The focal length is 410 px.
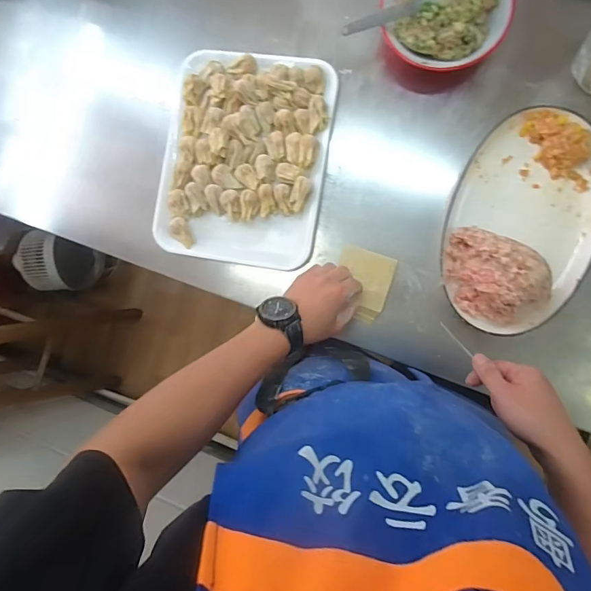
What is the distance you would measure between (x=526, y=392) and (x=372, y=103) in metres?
0.455

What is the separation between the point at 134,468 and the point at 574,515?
1.242 ft

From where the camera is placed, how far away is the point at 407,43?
554mm

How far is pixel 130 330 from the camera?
157.2 cm

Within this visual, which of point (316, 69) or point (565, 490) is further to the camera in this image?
point (316, 69)

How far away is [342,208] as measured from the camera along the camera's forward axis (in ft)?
2.077

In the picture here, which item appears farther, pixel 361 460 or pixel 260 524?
pixel 361 460

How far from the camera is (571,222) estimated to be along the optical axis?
1.883 ft

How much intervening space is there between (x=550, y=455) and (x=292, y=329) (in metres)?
0.286

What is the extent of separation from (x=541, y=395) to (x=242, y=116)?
530mm

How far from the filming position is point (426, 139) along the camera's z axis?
2.014ft

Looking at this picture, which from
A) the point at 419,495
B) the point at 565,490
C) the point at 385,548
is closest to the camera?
the point at 385,548

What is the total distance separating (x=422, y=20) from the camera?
1.738 ft

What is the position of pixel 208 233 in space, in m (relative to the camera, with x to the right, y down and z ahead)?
(-0.137, -0.099, 0.646)

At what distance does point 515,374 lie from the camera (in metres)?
0.453

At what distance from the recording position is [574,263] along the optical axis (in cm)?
55.7

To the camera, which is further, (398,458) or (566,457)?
(566,457)

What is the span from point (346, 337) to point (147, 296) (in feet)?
3.828

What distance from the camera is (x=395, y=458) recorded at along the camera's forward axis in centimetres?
30.8

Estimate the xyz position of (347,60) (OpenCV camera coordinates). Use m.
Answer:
(0.083, -0.378, 0.647)

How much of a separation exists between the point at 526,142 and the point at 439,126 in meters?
0.121

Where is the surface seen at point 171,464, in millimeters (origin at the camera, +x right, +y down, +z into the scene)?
(-113, 152, 382)

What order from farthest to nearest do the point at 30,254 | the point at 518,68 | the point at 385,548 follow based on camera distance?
the point at 30,254 > the point at 518,68 > the point at 385,548
